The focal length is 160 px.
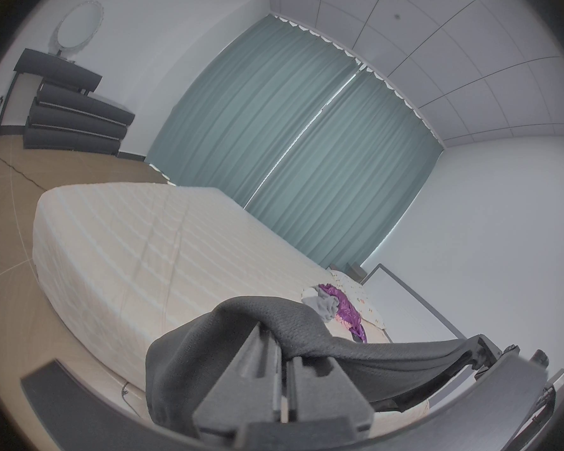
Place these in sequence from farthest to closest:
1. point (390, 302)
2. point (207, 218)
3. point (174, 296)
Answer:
1. point (390, 302)
2. point (207, 218)
3. point (174, 296)

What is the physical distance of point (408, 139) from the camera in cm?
171.1

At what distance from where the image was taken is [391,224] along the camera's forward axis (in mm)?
1955

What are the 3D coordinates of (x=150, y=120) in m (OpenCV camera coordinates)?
(-1.643, -1.317, 1.493)

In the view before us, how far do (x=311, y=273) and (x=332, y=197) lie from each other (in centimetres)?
101.9

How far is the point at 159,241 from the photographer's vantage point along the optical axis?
477 millimetres

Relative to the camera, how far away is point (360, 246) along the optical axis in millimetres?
2034

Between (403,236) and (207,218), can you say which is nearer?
(207,218)

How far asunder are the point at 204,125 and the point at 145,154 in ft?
3.164

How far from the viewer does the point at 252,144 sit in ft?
5.835

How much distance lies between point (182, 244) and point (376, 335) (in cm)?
140.0

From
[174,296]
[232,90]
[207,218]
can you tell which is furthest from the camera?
[232,90]

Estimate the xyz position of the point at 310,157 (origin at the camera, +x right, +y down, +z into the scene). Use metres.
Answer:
(0.326, -0.787, 1.801)

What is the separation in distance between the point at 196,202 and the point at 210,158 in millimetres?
1126

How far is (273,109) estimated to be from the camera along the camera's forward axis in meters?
1.690

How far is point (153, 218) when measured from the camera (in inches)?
21.22

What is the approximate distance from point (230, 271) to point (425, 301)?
1.476 metres

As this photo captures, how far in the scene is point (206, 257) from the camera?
0.596 metres

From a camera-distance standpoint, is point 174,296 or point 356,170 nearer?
point 174,296

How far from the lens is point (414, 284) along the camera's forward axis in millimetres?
1186

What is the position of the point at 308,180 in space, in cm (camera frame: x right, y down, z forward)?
(30.7, -52.0, 185.9)

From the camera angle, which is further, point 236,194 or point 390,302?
point 236,194

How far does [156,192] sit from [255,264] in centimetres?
63.0
